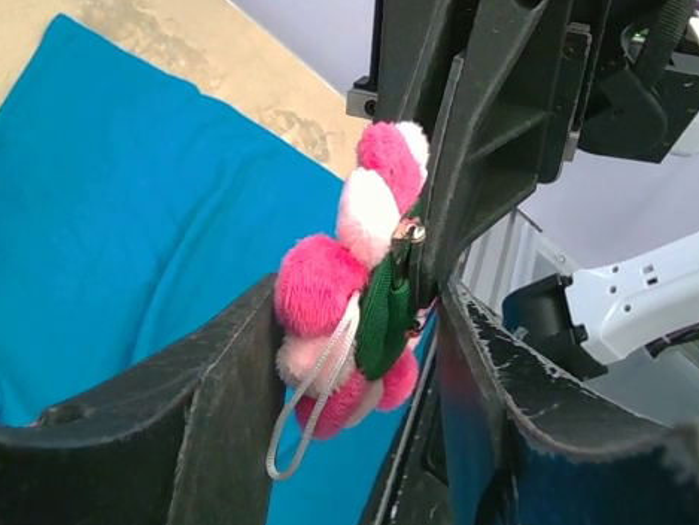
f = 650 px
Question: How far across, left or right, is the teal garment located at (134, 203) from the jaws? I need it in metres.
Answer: 0.196 m left

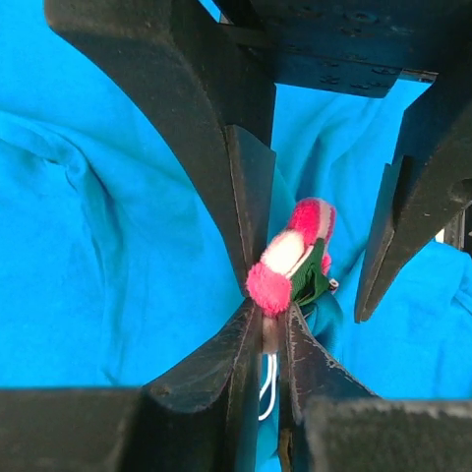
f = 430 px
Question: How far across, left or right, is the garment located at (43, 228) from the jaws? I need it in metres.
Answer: 0.126 m left

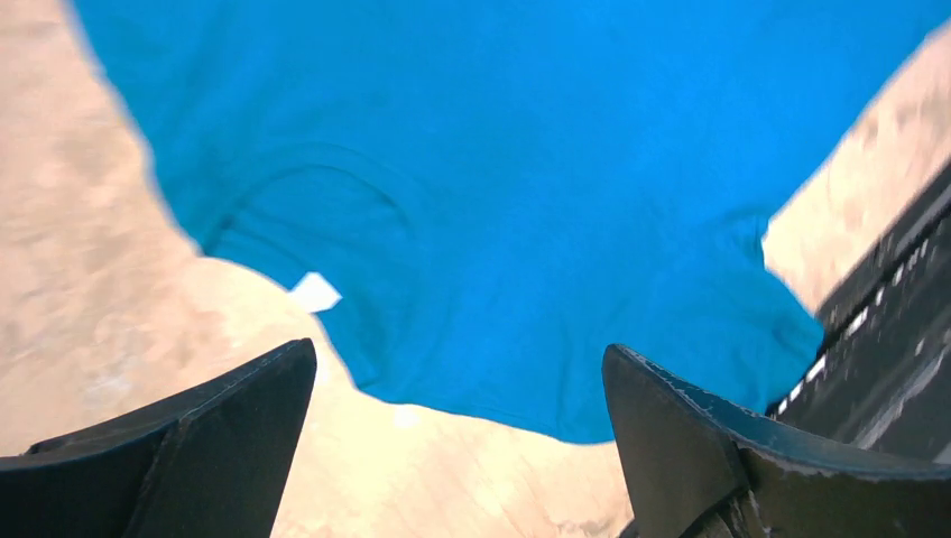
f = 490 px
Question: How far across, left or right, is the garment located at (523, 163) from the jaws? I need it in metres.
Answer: 0.036 m right

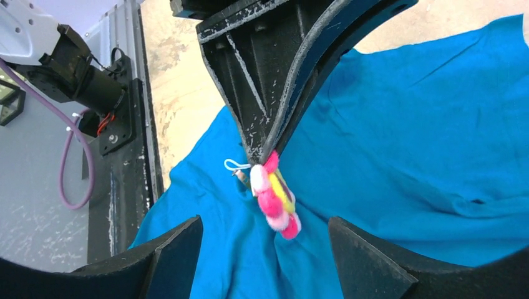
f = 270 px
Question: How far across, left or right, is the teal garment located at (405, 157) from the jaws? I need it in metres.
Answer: 0.126 m right

